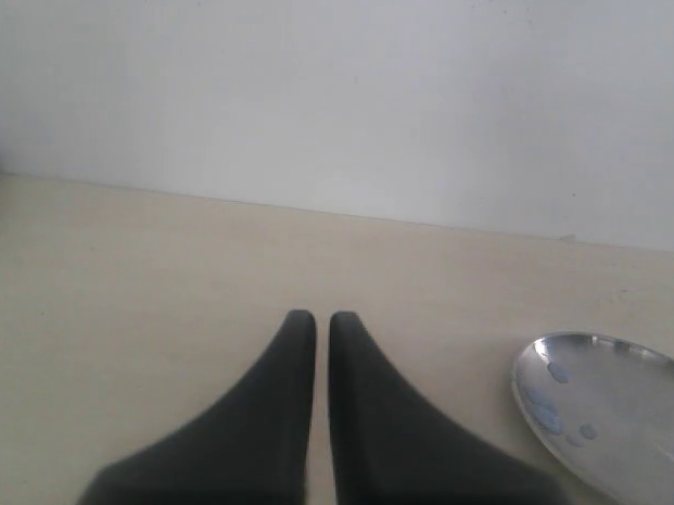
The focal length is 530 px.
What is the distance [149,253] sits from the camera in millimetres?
544

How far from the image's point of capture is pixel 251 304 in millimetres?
487

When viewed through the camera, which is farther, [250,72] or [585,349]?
[250,72]

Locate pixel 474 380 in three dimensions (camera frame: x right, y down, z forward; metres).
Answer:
(0.110, 0.102, 0.434)

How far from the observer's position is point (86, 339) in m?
0.42

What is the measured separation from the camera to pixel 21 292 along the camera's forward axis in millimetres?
464

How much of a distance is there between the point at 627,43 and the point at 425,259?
316 millimetres

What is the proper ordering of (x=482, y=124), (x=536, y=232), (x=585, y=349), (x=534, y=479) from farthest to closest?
(x=536, y=232) → (x=482, y=124) → (x=585, y=349) → (x=534, y=479)

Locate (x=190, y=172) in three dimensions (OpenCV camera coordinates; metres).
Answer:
(-0.177, -0.097, 0.640)

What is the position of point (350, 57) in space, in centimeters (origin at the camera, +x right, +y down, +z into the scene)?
(1.4, -21.2, 57.1)

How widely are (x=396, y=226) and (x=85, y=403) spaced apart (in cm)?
41.8

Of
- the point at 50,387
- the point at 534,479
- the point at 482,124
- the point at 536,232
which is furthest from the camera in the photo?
the point at 536,232

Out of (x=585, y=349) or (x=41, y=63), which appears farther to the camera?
(x=41, y=63)

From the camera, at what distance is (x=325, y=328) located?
47.0cm

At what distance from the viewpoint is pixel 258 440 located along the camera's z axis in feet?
0.21

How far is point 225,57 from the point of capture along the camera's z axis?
56.7 cm

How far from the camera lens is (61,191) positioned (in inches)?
25.26

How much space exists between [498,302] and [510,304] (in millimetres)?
12

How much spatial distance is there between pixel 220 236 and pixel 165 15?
0.778 feet

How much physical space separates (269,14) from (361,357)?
1.744 ft

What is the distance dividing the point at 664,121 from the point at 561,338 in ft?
1.04

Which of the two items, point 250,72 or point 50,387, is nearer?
point 50,387

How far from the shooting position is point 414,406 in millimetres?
74
